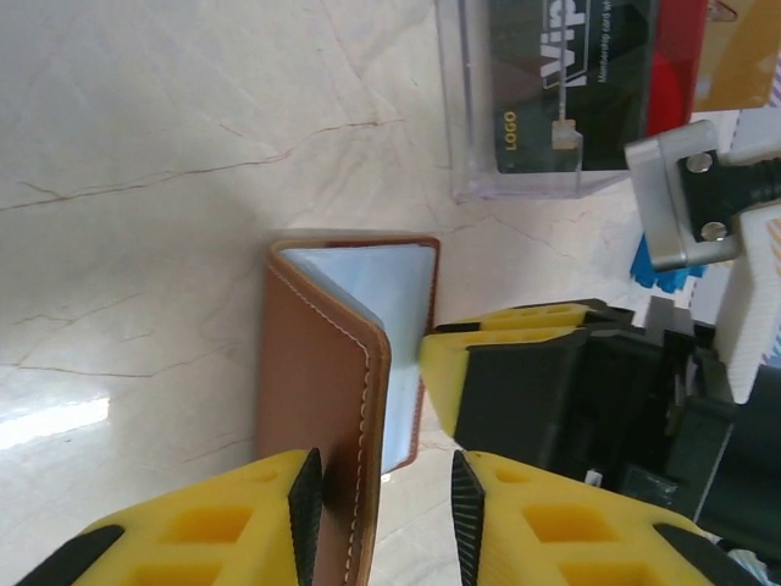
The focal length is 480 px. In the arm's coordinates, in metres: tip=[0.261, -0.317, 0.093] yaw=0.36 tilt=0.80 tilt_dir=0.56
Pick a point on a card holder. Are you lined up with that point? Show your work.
Card holder: at (359, 281)
Where the gripper would land if lowered straight down: (352, 453)
Offset right in the picture ≈ 0.053 m
Offset up in the picture ≈ 0.015 m
Picture right, in the arm's axes = (cos(yaw), sin(yaw)) = (cos(0.36), sin(0.36)) = (0.936, 0.352)
Picture up, in the arm's axes = (-sin(yaw), cos(yaw)) = (-0.352, 0.936)
Move = offset right * picture right + offset up * picture up = 0.053 * (0.936, 0.352) + 0.015 * (-0.352, 0.936) = (0.044, 0.033) m
Goal = tip + move = (0.261, -0.317) + (0.044, 0.033) = (0.305, -0.284) m
Distance to move = sqrt(0.044^2 + 0.033^2) = 0.055 m
Lined up (within 0.02 m)? 0.055 >= 0.02, so no
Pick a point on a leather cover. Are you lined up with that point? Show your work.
Leather cover: at (323, 354)
Where the gripper would land if lowered straight down: (352, 453)
Offset right in the picture ≈ 0.005 m, ignoring height (the point only appears left of the landing spot because of the viewpoint)
Offset up in the picture ≈ 0.016 m
Picture right, in the arm's axes = (cos(yaw), sin(yaw)) = (cos(0.36), sin(0.36)) = (0.936, 0.352)
Picture up, in the arm's axes = (-sin(yaw), cos(yaw)) = (-0.352, 0.936)
Move = offset right * picture right + offset up * picture up = 0.005 * (0.936, 0.352) + 0.016 * (-0.352, 0.936) = (-0.001, 0.017) m
Goal = tip + move = (0.261, -0.317) + (-0.001, 0.017) = (0.260, -0.300) m
Distance to move = sqrt((-0.001)^2 + 0.017^2) = 0.017 m
Lined up (within 0.02 m)? 0.017 < 0.02, so yes
